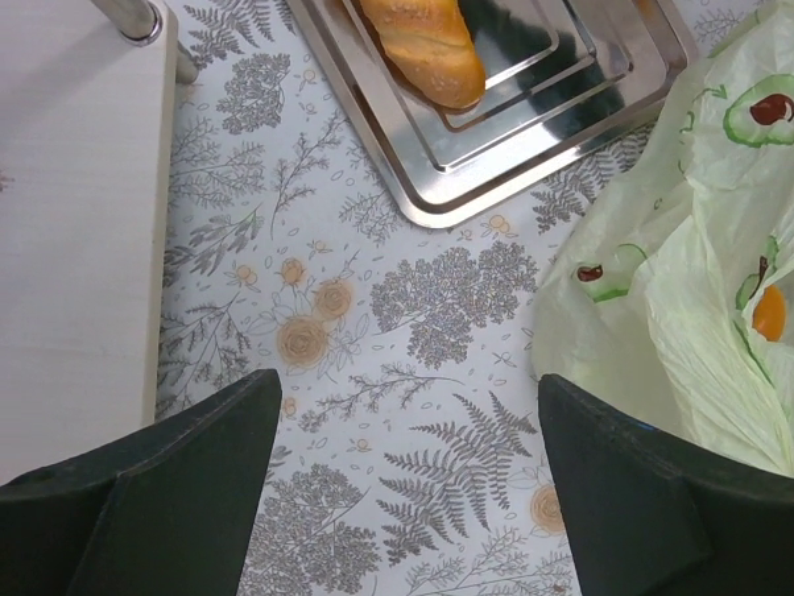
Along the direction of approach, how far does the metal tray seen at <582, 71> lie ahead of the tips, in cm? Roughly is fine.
33 centimeters.
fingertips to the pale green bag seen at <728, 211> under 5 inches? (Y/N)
N.
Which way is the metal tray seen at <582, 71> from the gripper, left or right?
Right.
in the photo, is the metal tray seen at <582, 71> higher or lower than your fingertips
Higher.
